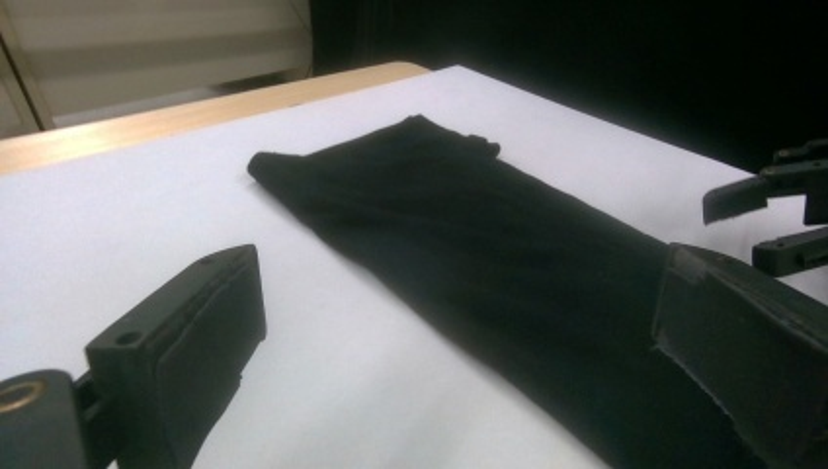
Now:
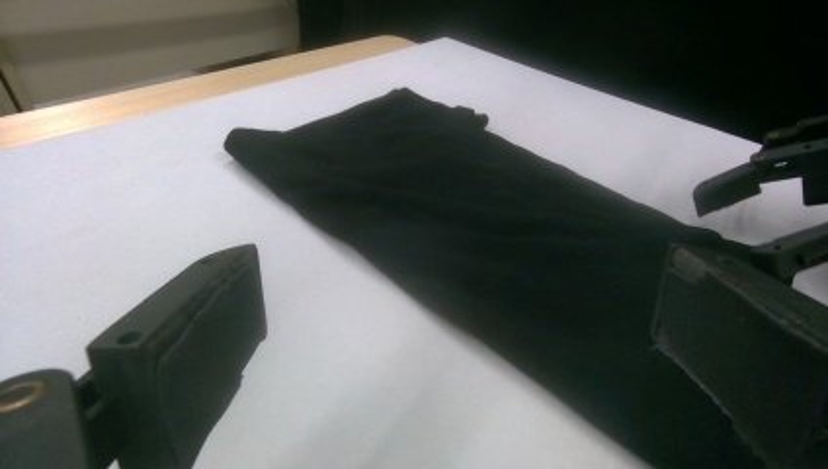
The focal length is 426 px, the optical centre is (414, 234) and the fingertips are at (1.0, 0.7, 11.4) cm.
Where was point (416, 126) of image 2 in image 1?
[431, 153]
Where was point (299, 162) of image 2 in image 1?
[319, 186]
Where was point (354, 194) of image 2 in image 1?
[372, 219]
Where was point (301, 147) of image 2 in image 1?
[321, 172]
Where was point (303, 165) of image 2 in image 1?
[323, 189]
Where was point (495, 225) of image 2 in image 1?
[506, 252]
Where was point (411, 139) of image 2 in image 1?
[426, 166]
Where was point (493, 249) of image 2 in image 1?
[503, 275]
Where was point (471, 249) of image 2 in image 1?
[482, 274]
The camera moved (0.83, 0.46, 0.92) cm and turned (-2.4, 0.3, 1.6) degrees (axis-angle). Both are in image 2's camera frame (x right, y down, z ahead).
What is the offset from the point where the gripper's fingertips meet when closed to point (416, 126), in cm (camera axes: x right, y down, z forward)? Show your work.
In image 1: (431, 153)
Lens distortion: small
Without the rotation = (431, 153) rotated by (2.4, -0.3, -1.6) degrees = (426, 134)
Disparity in x = 426 - 416 = 10 px
Pixels from centre = 426 - 414 = 12 px
Depth = (focal length · move right - pixels from centre · move ahead) / disparity = (426 · 0.83 - 12 · 0.92) / 10 = (353.58 - 11.04) / 10 = 342.54 / 10 = 34.3 cm
Right of the camera = (x - centre x) · depth / focal length = (416 - 414) · 34.3 / 426 = 0.2 cm
Down from the camera = (y - centre y) · depth / focal length = (126 - 234) · 34.3 / 426 = -8.7 cm
From the fingertips = (right, down, depth) - fingertips = (0.2, -8.7, 34.3) - (1.0, 0.7, 11.4) = (-0.8, -9.4, 22.9) cm
Between the fingers? no
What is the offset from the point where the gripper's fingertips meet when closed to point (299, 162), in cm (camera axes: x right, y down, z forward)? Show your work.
In image 1: (319, 186)
Lens distortion: small
Without the rotation = (319, 186) rotated by (2.4, -0.3, -1.6) degrees = (315, 170)
Disparity in x = 315 - 299 = 16 px
Pixels from centre = 315 - 414 = -99 px
Depth = (focal length · move right - pixels from centre · move ahead) / disparity = (426 · 0.83 - (-99) · 0.92) / 16 = (353.58 - (-91.08)) / 16 = 444.66 / 16 = 27.8 cm
Right of the camera = (x - centre x) · depth / focal length = (299 - 414) · 27.8 / 426 = -7.5 cm
Down from the camera = (y - centre y) · depth / focal length = (162 - 234) · 27.8 / 426 = -4.7 cm
From the fingertips = (right, down, depth) - fingertips = (-7.5, -4.7, 27.8) - (1.0, 0.7, 11.4) = (-8.5, -5.4, 16.4) cm
Between the fingers? no
